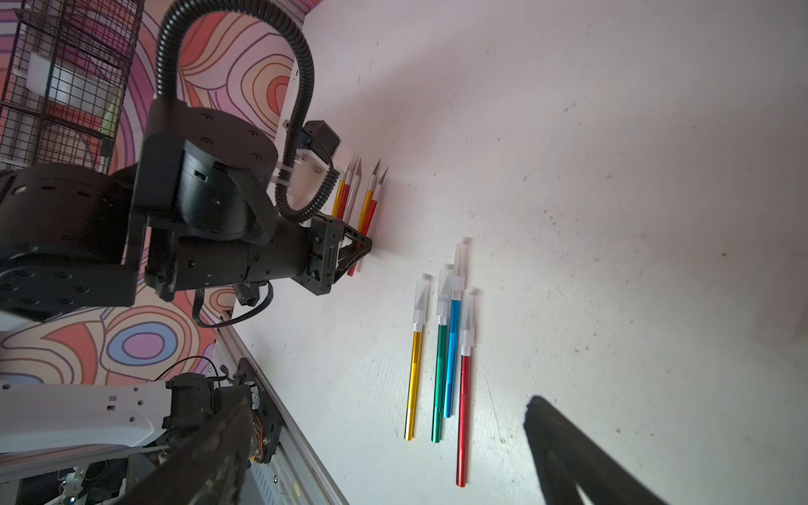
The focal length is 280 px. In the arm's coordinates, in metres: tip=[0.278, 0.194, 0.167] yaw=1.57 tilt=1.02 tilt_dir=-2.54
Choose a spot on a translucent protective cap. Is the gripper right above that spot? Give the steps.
Translucent protective cap: at (422, 301)
Where the gripper would land: (538, 381)
Gap right in the picture ≈ -0.100 m
Gap up in the picture ≈ 0.063 m
Picture right, in the arm's axes = (cos(yaw), sin(yaw)) = (cos(1.57), sin(1.57)) = (0.001, 1.000)
Picture up, in the arm's axes = (-sin(yaw), cos(yaw)) = (-1.000, 0.001)
Move = gap right * picture right + gap up * picture up = -0.100 * (0.001, 1.000) + 0.063 * (-1.000, 0.001) = (-0.063, -0.100) m
Goal = tip + move = (0.278, 0.194) + (-0.063, -0.100) = (0.215, 0.094) m
Length of the move = sqrt((-0.063)^2 + (-0.100)^2) = 0.118 m
Lined up (within 0.02 m)? 0.118 >= 0.02, so no
